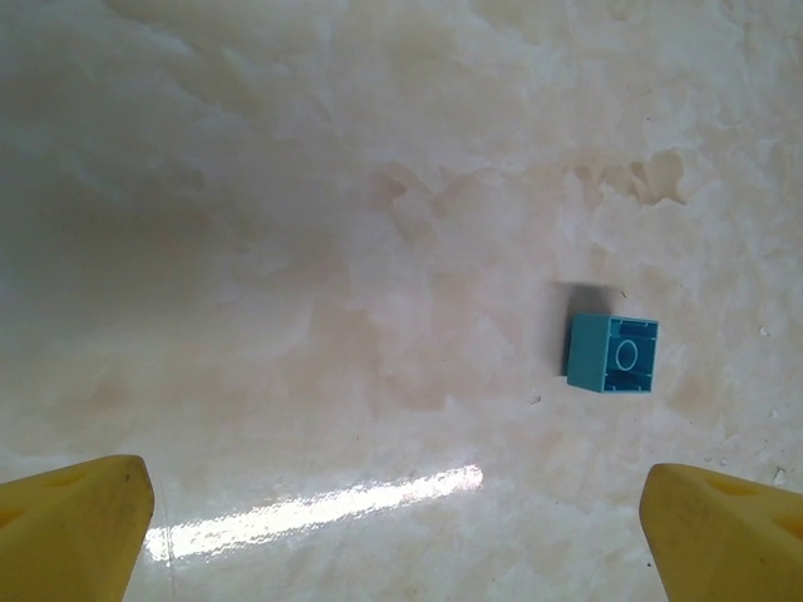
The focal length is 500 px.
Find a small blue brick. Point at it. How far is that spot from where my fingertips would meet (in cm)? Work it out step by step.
Where the fingertips would meet: at (397, 485), depth ≈ 9.4 cm
Small blue brick: at (611, 348), depth ≈ 20.6 cm
Ahead = object depth − fingertip depth = 20.6 − 9.4 = 11.2 cm
Right of the fingertips ≈ 9.1 cm
Down from the fingertips ≈ -1.6 cm
Distance = √(ahead² + right² + down²) = √(11.2² + 9.1² + (-1.6)²) = 14.5 cm
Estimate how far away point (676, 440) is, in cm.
26.0
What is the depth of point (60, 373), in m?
0.14
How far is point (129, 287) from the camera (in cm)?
14.2
